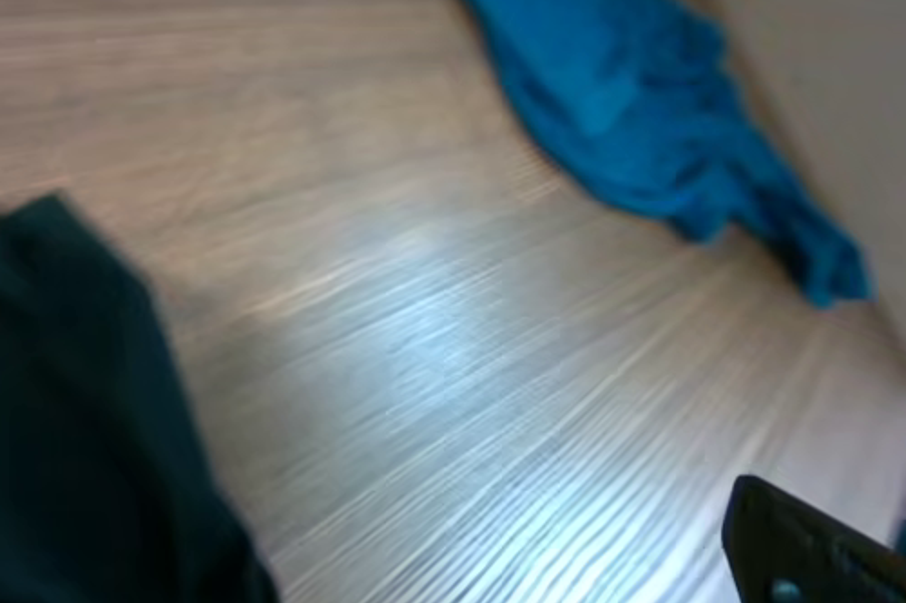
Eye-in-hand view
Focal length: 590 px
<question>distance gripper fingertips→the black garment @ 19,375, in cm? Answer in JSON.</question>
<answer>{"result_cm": 17.5}</answer>
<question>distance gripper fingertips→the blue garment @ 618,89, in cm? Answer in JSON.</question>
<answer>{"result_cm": 40.0}</answer>
